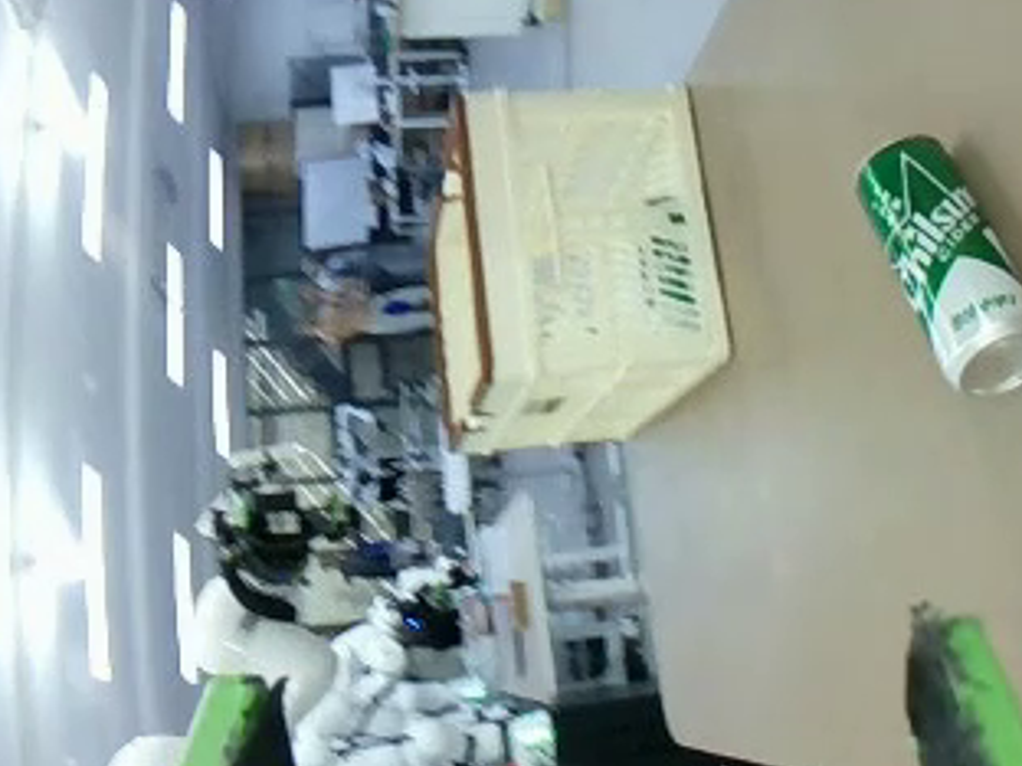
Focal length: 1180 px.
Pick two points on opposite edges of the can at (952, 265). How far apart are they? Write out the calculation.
Actual span: about 5.0 cm
Endpoints: (906, 288), (1000, 243)
Apparent span = sqrt((1000 - 906)^2 + (288 - 243)^2) = 104 px
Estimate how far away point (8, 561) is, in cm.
394.7
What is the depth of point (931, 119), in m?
0.608
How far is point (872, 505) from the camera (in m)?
0.726
